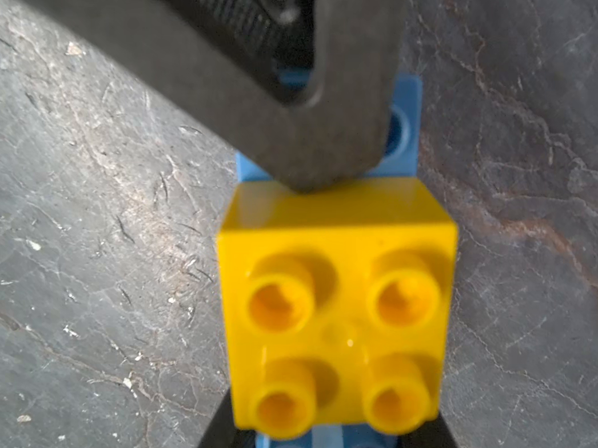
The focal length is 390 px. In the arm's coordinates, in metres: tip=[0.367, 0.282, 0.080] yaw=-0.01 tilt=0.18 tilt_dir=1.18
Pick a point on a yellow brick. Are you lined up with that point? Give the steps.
Yellow brick: pixel (338, 260)
Spot straight below the gripper: (318, 403)
Error right in the image: about 0.000 m
Error up in the image: about 0.052 m
Image right, in the arm's axes = (cos(yaw), sin(yaw)) = (cos(-0.01), sin(-0.01)) = (1.000, -0.010)
Image up, in the arm's axes = (-sin(yaw), cos(yaw)) = (0.010, 1.000)
Move = error right * image right + error up * image up = 0.000 * (1.000, -0.010) + 0.052 * (0.010, 1.000) = (0.001, 0.052) m
New position = tip + move = (0.367, 0.282) + (0.001, 0.052) = (0.368, 0.334) m
Distance to move = sqrt(0.001^2 + 0.052^2) = 0.052 m
Lined up (within 0.02 m)? 0.052 >= 0.02, so no
